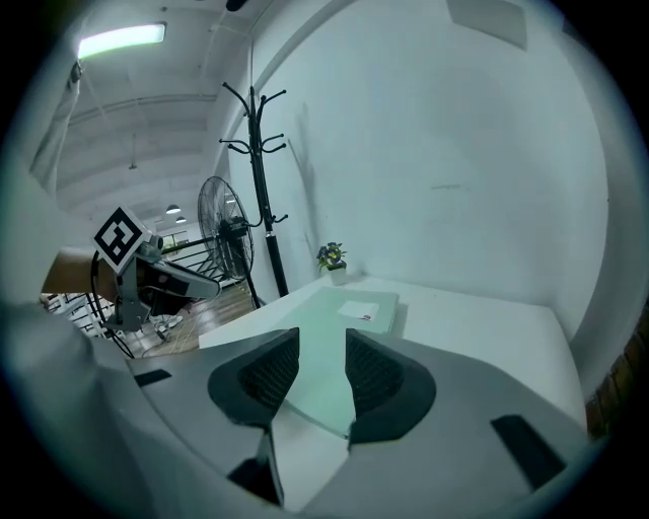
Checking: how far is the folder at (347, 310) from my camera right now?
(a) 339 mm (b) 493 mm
a
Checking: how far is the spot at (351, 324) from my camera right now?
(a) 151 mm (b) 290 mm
b
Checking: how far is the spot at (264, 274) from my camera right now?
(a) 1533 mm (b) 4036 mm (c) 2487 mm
a
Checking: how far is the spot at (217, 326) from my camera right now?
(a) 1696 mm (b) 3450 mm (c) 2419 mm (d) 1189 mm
a
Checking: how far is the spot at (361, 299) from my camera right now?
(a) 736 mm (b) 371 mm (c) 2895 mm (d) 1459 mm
b
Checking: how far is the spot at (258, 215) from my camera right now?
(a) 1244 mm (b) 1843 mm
a
